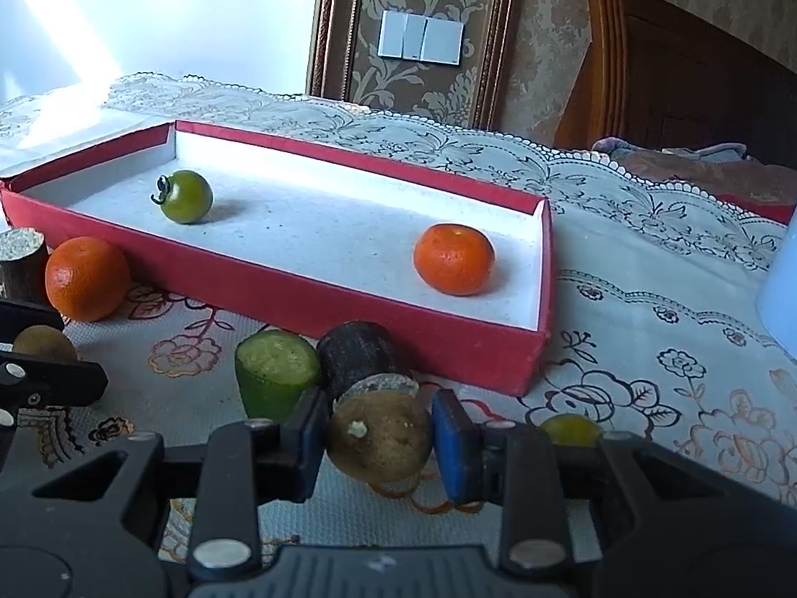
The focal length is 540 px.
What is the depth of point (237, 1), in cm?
86.1
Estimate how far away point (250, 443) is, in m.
0.088
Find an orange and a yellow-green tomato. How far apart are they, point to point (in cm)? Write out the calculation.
Orange: at (454, 259), depth ≈ 28.0 cm
Yellow-green tomato: at (181, 197), depth ≈ 31.5 cm
Difference across the image ≈ 16.5 cm
Depth difference = 31.5 − 28.0 = 3.5 cm
Distance = √(difference across the image² + depth difference²) = √(16.5² + 3.5²) = 16.9 cm
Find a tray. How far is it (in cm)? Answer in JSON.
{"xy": [306, 239], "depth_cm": 33.1}
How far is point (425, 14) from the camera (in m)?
0.951
